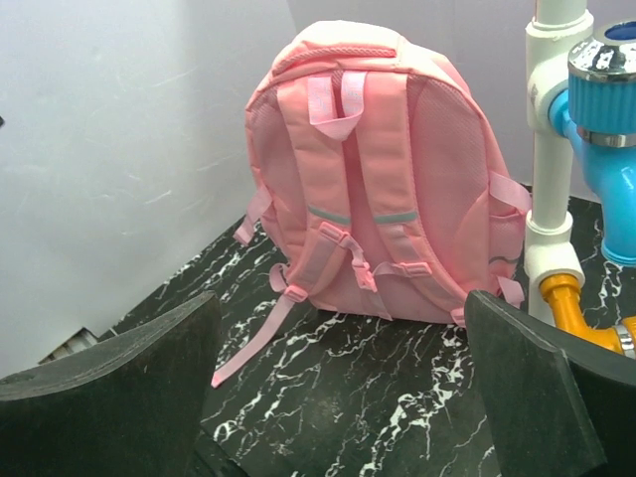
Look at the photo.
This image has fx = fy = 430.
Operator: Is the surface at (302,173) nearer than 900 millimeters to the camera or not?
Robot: Yes
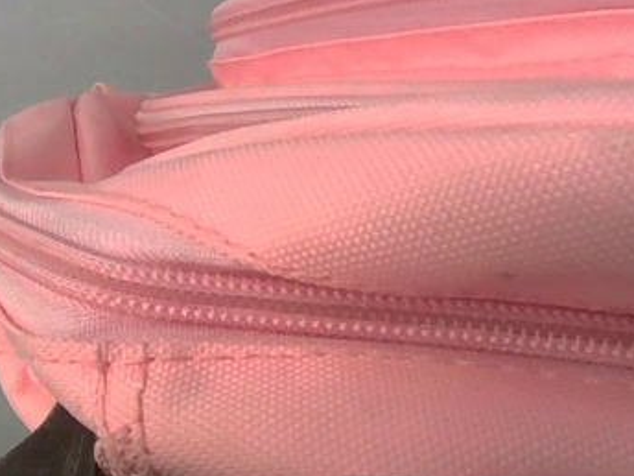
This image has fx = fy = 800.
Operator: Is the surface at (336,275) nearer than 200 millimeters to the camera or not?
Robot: Yes
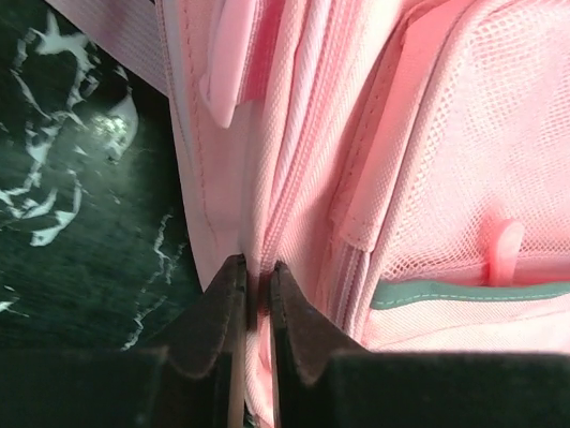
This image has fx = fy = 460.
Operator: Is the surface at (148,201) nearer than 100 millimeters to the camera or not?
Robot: No
